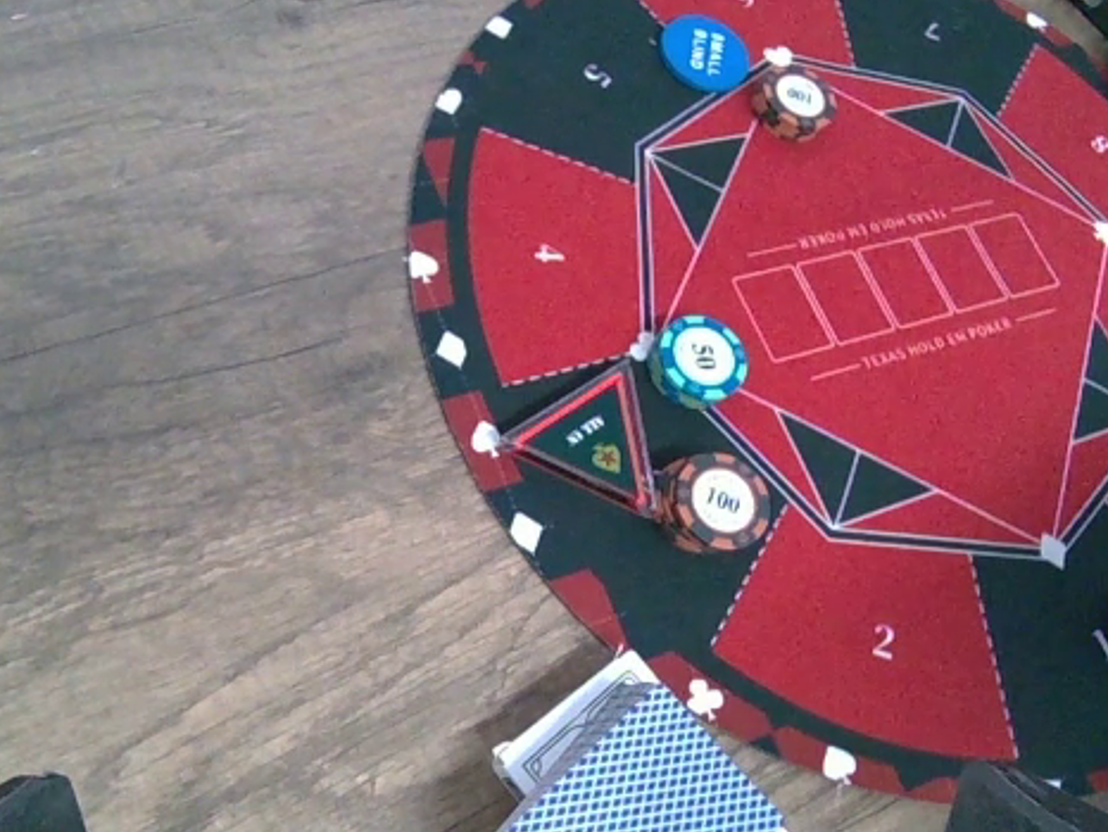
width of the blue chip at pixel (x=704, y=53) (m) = 0.049
